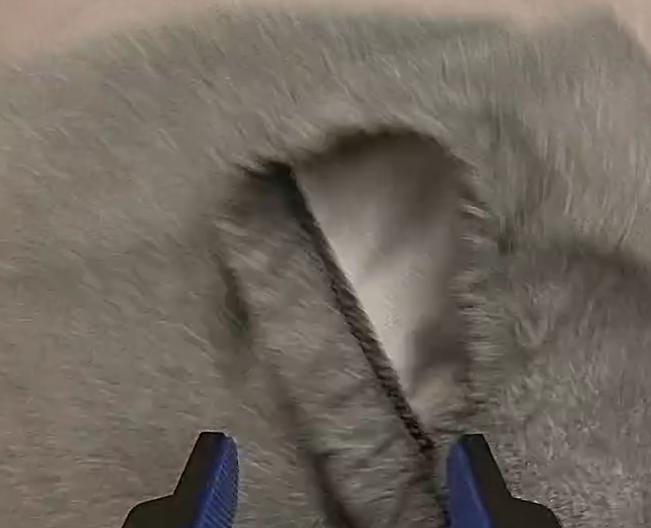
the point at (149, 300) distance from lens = 20.6 centimetres.
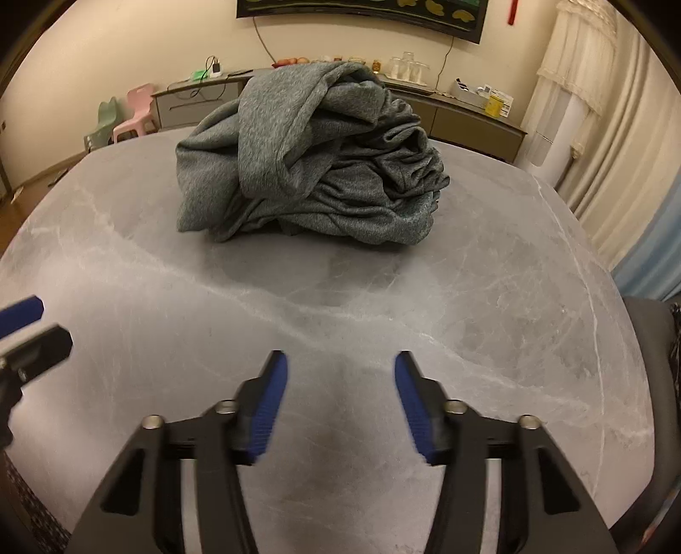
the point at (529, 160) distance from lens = 117.8 centimetres.
